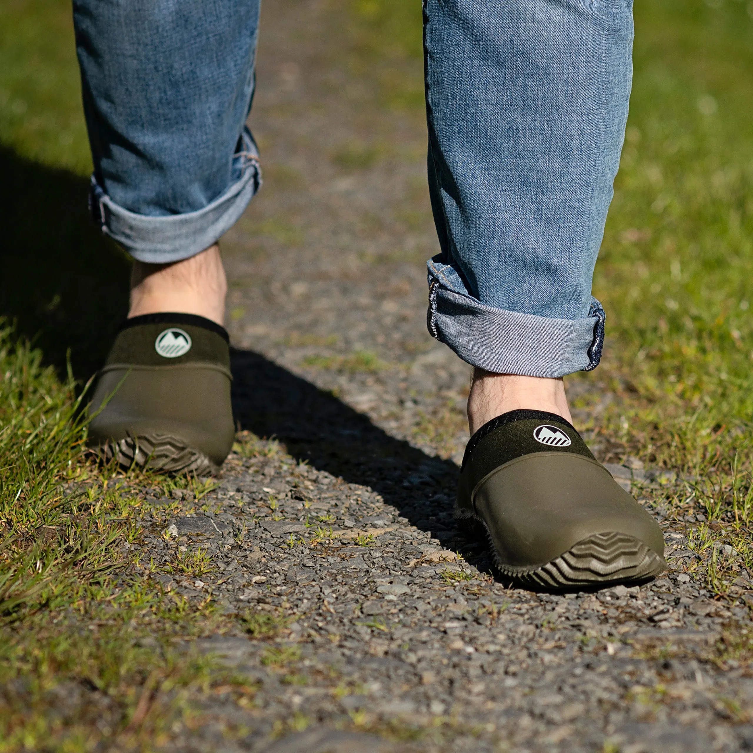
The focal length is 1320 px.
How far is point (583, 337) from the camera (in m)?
0.998
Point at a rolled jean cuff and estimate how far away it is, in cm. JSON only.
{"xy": [514, 336], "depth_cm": 98.1}
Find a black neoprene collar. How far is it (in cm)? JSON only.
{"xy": [507, 420], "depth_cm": 99.9}
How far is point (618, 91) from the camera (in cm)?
97.3
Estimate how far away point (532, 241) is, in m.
0.968
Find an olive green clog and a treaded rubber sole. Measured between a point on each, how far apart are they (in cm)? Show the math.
Olive green clog: at (553, 507), depth: about 94.0 cm
Treaded rubber sole: at (581, 561), depth: about 91.6 cm
Gap in the image plane: about 3.9 cm
Depth gap = 94.0 - 91.6 = 2.4 cm
Distance = sqrt(gap in the image plane^2 + depth gap^2) = sqrt(3.9^2 + 2.4^2) = 4.6 cm
